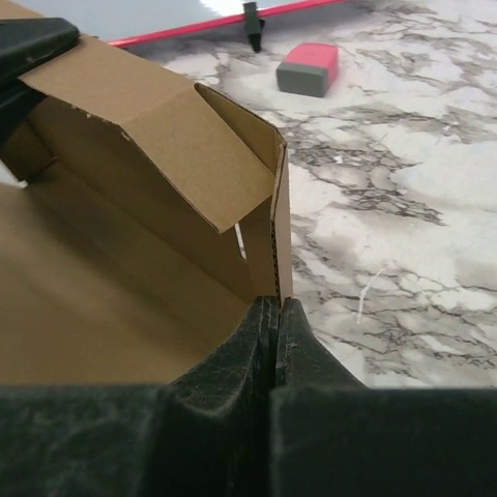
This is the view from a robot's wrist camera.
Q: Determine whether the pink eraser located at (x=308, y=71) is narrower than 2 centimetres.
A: no
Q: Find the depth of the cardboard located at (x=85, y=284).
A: 23.1 centimetres
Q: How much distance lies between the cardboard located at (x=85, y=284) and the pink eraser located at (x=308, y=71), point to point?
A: 24.1 centimetres
